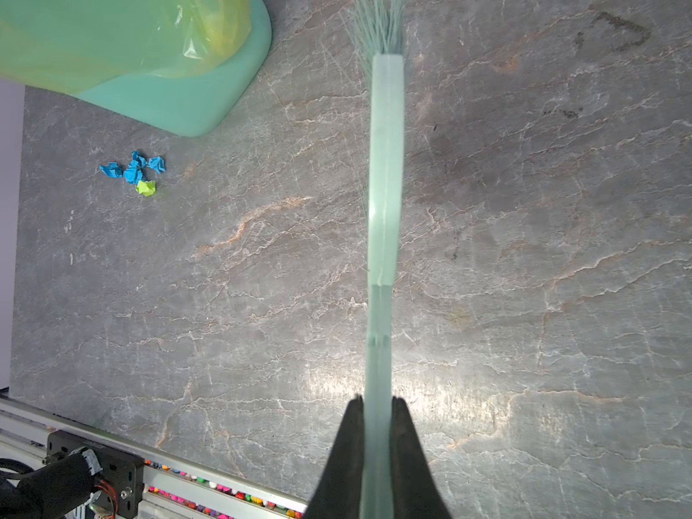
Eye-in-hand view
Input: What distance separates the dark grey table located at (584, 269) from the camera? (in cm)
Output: ~21.3 cm
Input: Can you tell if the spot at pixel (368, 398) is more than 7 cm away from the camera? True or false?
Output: true
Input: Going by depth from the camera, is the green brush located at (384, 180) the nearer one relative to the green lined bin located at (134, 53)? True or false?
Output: true
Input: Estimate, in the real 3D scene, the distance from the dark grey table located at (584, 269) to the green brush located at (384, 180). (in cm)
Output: ~22.3 cm
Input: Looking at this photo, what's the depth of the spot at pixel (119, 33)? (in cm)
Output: ~23.8 cm
